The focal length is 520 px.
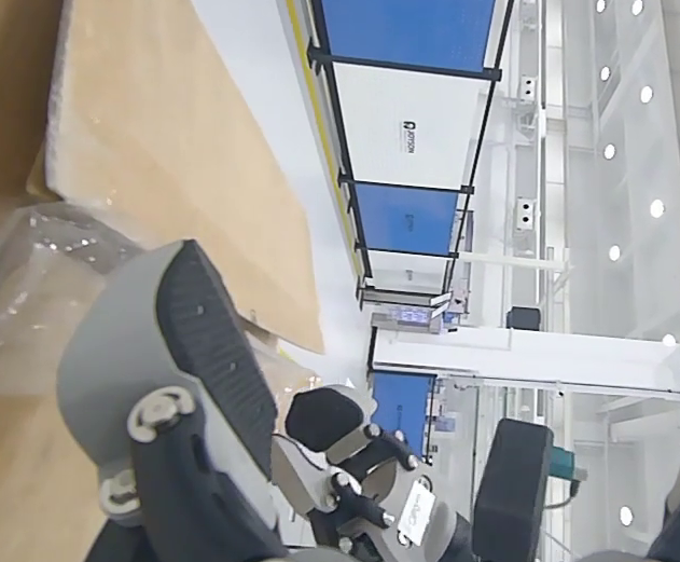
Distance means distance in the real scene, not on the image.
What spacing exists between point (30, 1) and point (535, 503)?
0.255m

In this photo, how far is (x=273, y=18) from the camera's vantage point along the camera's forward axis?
98.30 inches

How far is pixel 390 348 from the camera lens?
724.5cm

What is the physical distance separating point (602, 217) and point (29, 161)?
9349 mm

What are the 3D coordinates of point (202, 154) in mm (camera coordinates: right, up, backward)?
(-59, 55, -237)

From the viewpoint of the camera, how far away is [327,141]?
3797 millimetres

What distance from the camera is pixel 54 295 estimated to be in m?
0.175

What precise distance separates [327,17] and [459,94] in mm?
941

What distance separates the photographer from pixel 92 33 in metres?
0.163

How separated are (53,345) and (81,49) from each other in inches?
3.51

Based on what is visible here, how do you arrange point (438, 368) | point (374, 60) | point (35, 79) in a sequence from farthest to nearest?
point (438, 368)
point (374, 60)
point (35, 79)

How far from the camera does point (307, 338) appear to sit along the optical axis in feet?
1.345

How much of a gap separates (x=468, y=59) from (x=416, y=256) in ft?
9.648

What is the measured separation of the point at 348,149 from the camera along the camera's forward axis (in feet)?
13.128

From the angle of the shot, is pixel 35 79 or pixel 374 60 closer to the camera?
pixel 35 79

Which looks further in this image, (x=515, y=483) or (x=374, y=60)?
(x=374, y=60)

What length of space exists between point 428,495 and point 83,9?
297 mm

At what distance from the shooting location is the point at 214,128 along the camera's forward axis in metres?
0.249

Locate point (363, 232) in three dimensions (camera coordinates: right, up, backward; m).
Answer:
(0.241, 0.492, -5.306)

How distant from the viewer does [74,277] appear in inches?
7.08

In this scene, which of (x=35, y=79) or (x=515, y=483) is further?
(x=515, y=483)

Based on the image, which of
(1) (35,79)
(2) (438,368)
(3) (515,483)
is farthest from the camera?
(2) (438,368)

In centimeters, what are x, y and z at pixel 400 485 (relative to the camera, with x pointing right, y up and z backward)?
(3.6, -12.5, -31.7)
